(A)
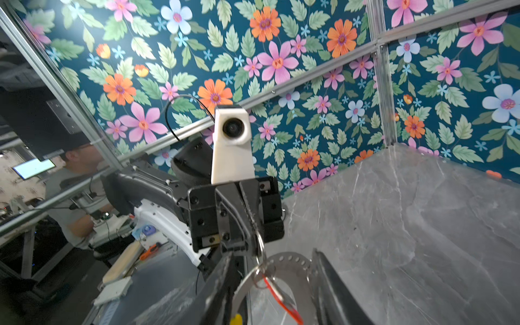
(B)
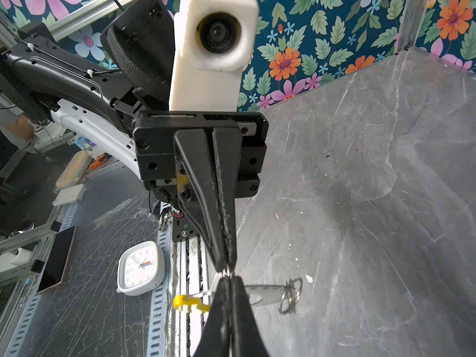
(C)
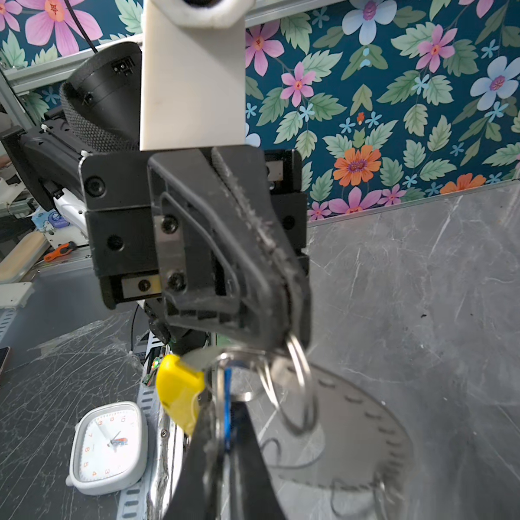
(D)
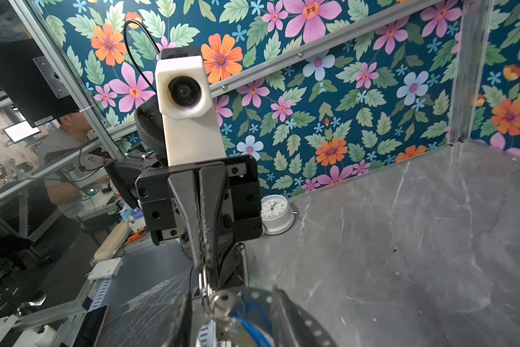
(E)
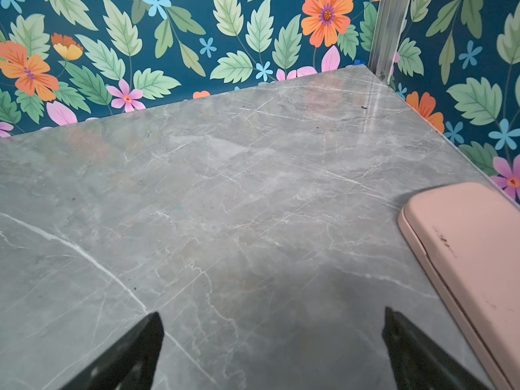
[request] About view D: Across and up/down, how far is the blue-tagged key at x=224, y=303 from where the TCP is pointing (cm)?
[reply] 0.1 cm to the left; 0.3 cm down
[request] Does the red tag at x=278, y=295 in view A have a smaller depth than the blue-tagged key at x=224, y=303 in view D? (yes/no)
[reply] no
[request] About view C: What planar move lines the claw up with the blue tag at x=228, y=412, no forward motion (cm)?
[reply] 0.3 cm to the right; 1.7 cm up
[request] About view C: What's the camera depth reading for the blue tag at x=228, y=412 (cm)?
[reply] about 7.7 cm
